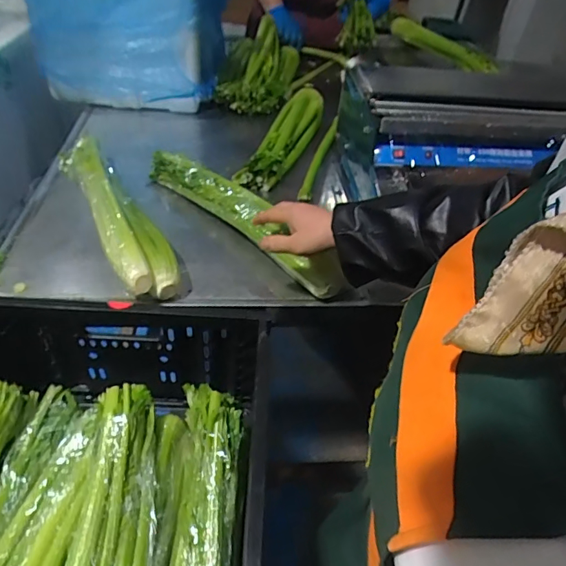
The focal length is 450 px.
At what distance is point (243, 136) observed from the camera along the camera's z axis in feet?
3.410

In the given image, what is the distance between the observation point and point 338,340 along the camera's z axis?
154.0 centimetres

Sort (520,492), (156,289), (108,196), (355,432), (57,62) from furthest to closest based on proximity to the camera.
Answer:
(355,432), (57,62), (108,196), (156,289), (520,492)

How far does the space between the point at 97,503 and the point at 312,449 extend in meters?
0.955

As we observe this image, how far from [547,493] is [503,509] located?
2.0 centimetres

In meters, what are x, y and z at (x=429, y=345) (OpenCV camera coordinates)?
(0.086, 0.037, 0.264)

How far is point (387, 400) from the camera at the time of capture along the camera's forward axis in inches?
11.94

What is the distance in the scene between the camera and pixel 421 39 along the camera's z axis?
1.209 metres

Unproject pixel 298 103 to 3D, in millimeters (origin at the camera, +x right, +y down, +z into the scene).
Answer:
(37, -423, 1061)

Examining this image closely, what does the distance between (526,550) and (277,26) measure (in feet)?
4.743

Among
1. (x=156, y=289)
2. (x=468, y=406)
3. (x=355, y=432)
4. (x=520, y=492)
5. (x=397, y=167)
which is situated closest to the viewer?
(x=520, y=492)

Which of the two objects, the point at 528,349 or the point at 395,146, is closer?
the point at 528,349

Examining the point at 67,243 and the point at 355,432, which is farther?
the point at 355,432

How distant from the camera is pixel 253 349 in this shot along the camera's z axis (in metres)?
0.641

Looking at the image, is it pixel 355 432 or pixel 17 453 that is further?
pixel 355 432

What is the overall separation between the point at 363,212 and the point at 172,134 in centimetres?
67.0

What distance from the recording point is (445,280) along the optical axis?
0.991ft

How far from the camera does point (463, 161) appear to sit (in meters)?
0.769

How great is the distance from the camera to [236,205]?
72.3cm

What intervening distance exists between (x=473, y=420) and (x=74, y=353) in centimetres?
57.0

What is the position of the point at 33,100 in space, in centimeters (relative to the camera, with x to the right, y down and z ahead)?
(-59.6, -43.6, 107.7)

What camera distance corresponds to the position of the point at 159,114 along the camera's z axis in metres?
1.062

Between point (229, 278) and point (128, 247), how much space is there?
0.147 meters
